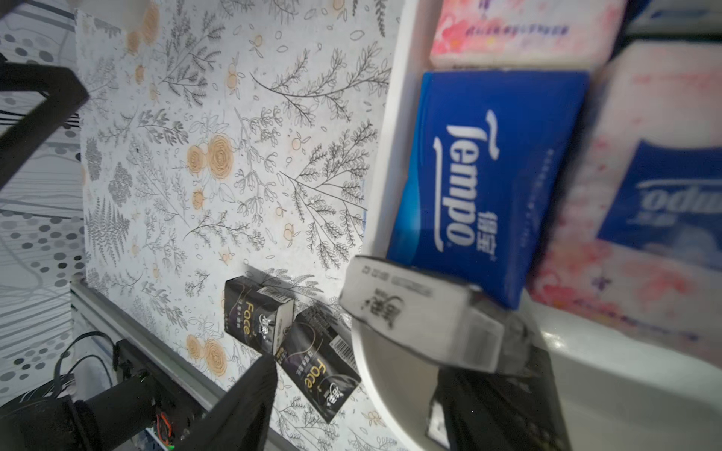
1. What's the spacing between the jaw tips and the dark blue packet at pixel x=484, y=176?
0.079m
